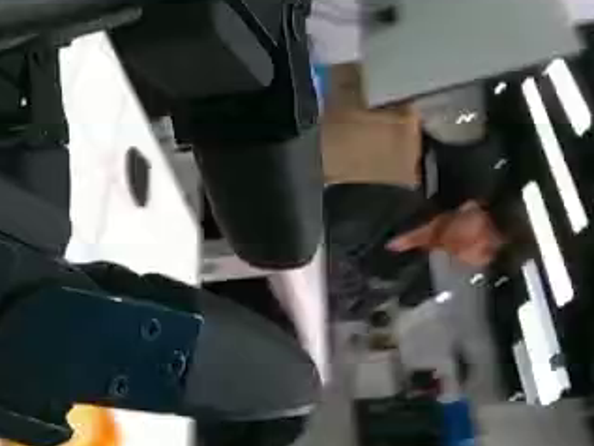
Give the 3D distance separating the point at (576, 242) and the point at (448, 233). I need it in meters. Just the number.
3.61
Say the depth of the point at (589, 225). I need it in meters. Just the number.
5.19
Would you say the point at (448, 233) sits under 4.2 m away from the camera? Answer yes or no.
yes
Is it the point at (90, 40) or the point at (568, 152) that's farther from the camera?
point at (568, 152)
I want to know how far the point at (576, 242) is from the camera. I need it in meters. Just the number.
5.26
